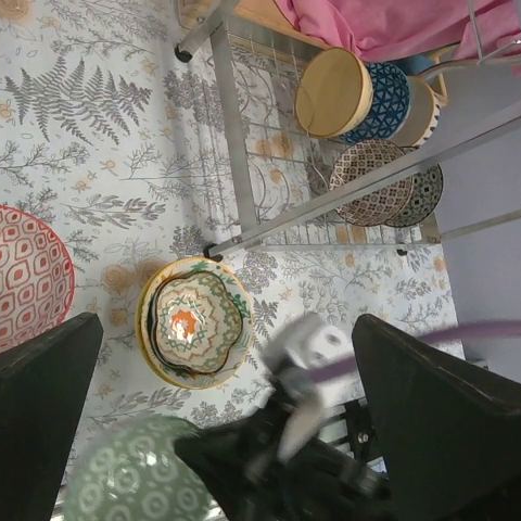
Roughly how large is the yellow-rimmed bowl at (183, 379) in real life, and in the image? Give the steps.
Real size: about 12.2 cm
Opposite edges: (194, 257), (194, 389)
Apparent size = 389 - 257 = 132 px
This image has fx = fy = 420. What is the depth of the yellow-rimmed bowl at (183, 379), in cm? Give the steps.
Distance from the camera = focal length * real size / apparent size = 420 * 12.2 / 132 = 38.8 cm
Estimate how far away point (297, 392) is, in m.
0.225
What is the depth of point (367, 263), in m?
0.663
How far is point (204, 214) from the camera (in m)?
0.505
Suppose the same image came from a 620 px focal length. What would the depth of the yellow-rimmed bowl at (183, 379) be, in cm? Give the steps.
Distance from the camera = focal length * real size / apparent size = 620 * 12.2 / 132 = 57.3 cm
